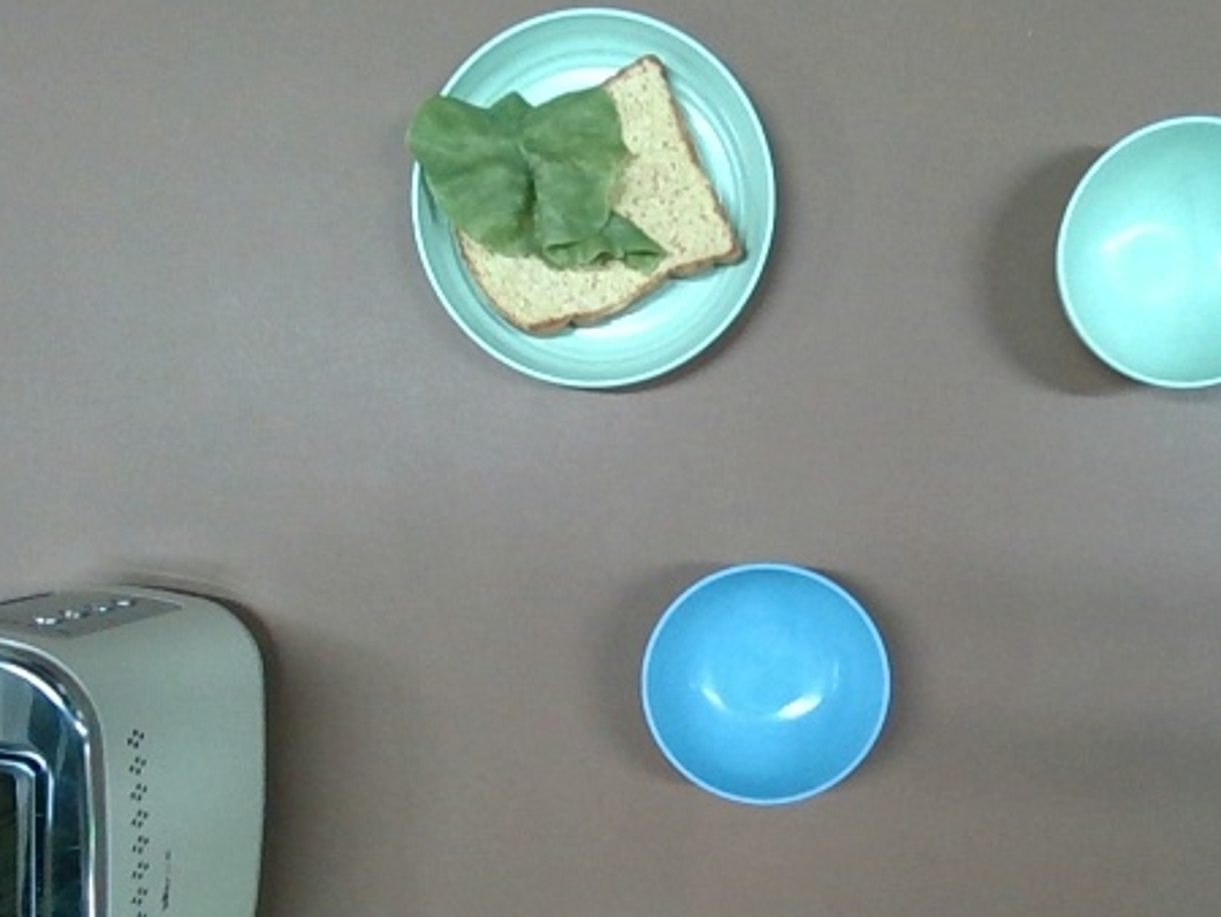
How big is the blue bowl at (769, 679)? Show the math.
Actual size ≈ 13.8 cm
Edge pixels: (644, 685), (888, 685)
Size in the image = 888 - 644 = 244 px
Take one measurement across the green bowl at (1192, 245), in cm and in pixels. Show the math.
Actual size ≈ 13.6 cm
Edge pixels: (1189, 118), (1189, 386)
Size in the image = 386 - 118 = 268 px
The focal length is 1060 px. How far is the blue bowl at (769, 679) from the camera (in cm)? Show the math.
Depth = focal length × actual size / size in the image = 1060 × 13.8 / 244 = 60.0 cm
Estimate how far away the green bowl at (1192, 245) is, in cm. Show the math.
Depth = focal length × actual size / size in the image = 1060 × 13.6 / 268 = 53.8 cm
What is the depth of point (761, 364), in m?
0.605
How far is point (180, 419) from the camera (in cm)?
61.8
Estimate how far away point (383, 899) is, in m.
0.658
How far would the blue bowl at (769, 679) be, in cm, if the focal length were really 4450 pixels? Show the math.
Depth = focal length × actual size / size in the image = 4450 × 13.8 / 244 = 251.7 cm
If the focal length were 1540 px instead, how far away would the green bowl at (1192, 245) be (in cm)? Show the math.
Depth = focal length × actual size / size in the image = 1540 × 13.6 / 268 = 78.1 cm
